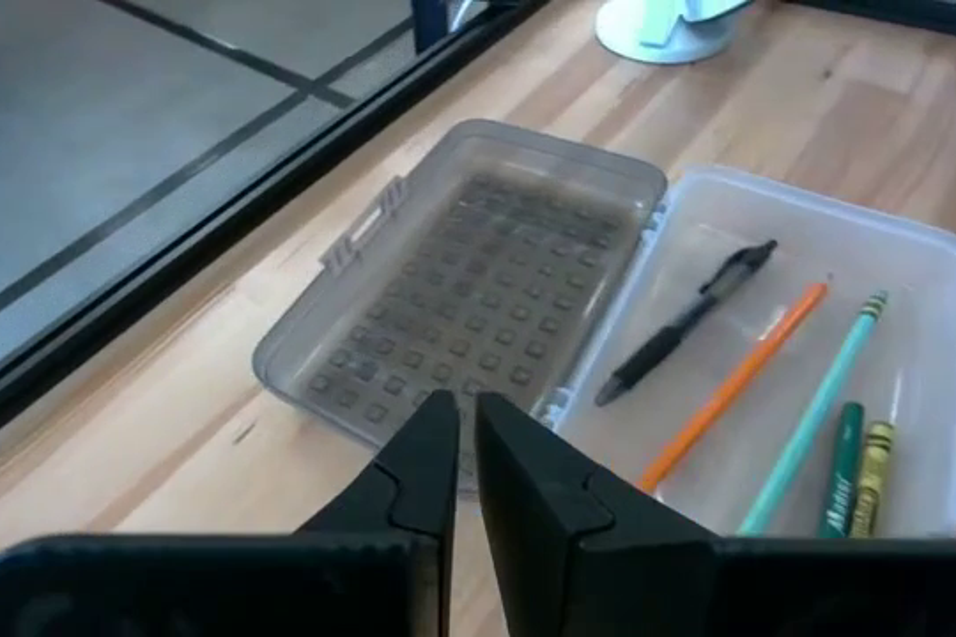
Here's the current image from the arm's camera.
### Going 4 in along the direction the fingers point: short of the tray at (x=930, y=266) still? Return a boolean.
True

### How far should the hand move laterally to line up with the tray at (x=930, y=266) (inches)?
Right 9 in

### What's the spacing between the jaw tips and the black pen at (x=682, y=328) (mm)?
~202 mm

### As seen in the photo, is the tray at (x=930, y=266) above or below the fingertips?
Above

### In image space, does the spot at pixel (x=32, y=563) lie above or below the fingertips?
Below

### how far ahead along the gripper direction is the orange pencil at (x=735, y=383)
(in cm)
~14 cm

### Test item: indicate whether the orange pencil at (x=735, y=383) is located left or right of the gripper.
Right

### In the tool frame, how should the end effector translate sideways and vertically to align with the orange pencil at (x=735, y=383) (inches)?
Right 5 in and down 2 in

